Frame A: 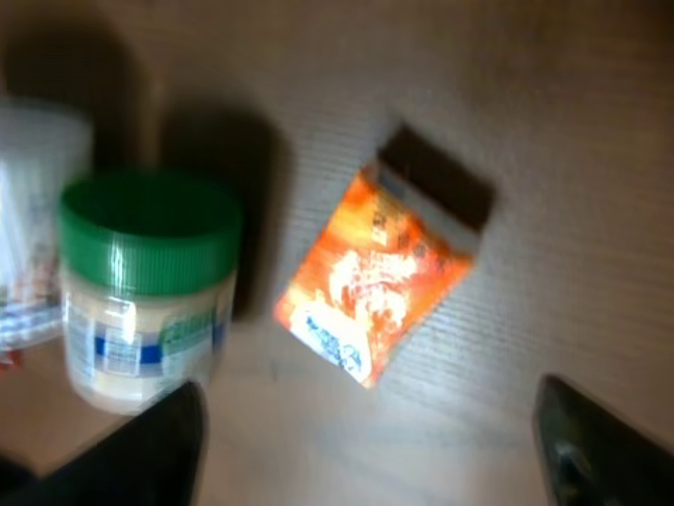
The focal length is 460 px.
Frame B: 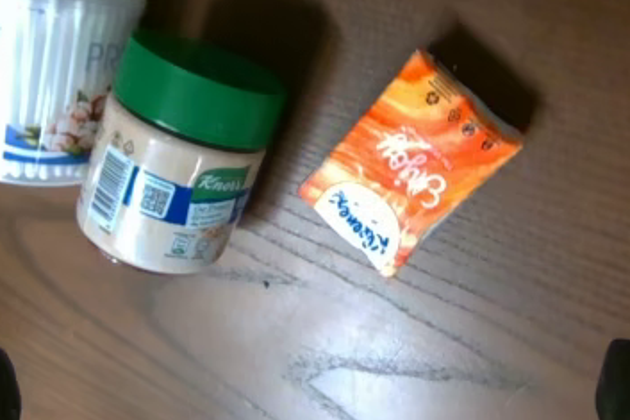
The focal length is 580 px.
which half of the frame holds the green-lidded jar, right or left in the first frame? left
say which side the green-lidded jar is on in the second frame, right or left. left
